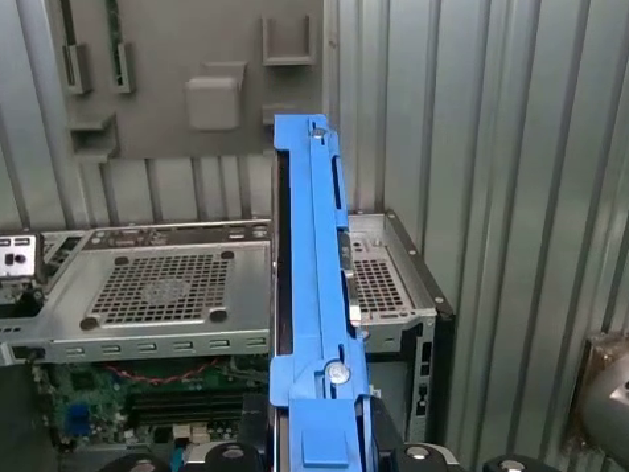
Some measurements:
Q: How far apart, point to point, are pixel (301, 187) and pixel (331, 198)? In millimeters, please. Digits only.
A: 12
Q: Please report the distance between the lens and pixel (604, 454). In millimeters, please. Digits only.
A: 585
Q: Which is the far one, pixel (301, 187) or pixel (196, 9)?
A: pixel (196, 9)
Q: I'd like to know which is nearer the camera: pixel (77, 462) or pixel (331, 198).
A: pixel (331, 198)
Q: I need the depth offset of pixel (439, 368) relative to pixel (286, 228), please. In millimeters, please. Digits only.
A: 164
